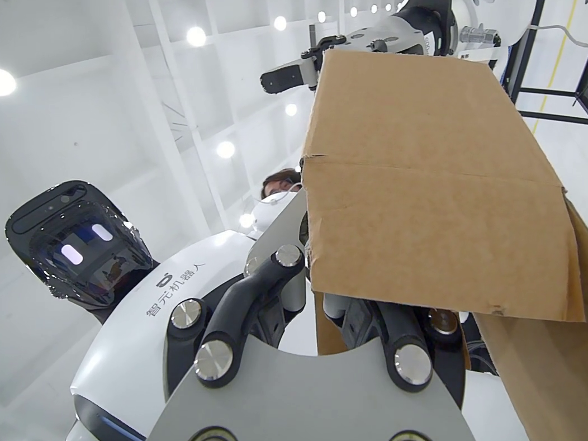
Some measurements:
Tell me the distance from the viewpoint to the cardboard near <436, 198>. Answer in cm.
6.9 cm
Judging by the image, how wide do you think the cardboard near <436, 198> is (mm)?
71 mm
